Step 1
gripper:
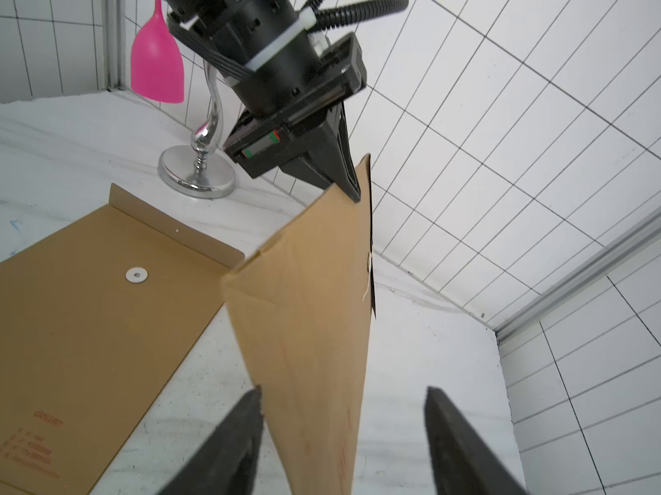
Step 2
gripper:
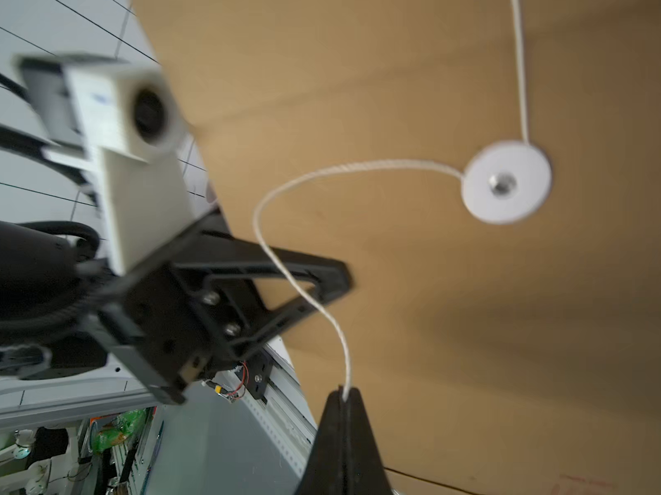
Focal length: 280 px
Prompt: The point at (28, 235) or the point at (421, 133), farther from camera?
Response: The point at (28, 235).

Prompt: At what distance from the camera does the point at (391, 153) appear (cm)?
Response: 9.7 centimetres.

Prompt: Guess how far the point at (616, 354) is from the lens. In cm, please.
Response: 10.2 centimetres.

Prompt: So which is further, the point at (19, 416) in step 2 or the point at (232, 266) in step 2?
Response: The point at (19, 416) in step 2.

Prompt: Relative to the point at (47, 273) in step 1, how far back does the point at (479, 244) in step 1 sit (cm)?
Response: 26.8 centimetres.

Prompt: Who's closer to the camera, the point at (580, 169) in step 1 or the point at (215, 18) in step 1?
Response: The point at (215, 18) in step 1.

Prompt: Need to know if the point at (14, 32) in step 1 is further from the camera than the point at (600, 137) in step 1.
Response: Yes.

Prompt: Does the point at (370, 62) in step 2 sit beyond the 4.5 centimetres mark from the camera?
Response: Yes.

